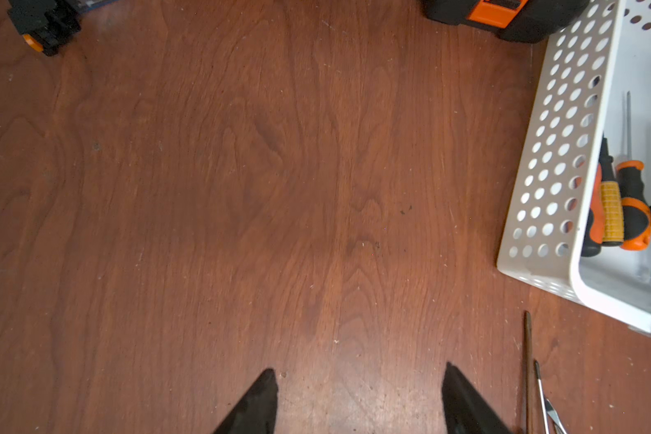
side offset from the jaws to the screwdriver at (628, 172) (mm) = 256 to the right
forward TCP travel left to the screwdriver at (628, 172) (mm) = 190
